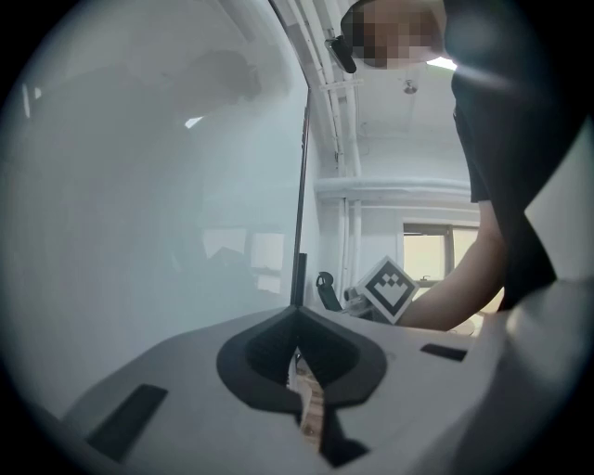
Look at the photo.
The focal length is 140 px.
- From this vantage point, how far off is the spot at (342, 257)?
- 166.6cm
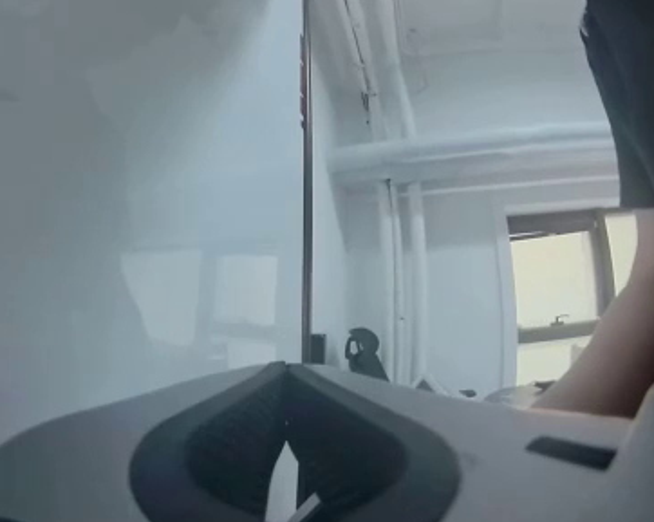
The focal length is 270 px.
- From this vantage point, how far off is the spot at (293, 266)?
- 26.2cm
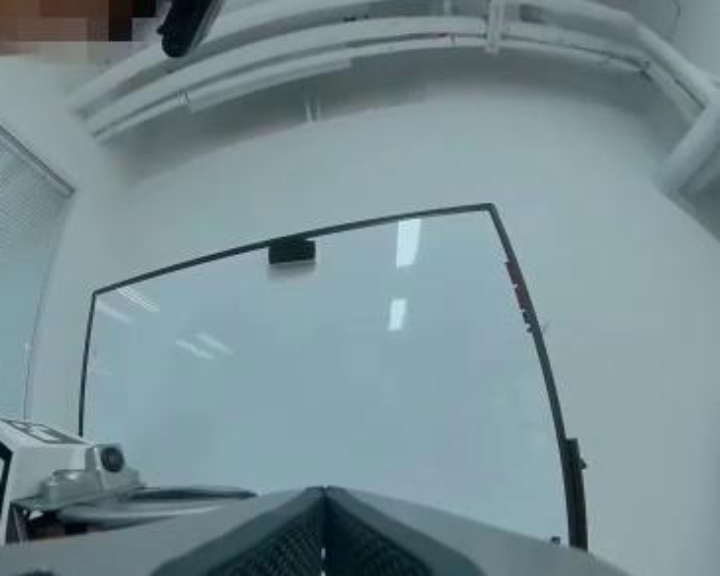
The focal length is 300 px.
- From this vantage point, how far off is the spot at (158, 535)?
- 4.7cm
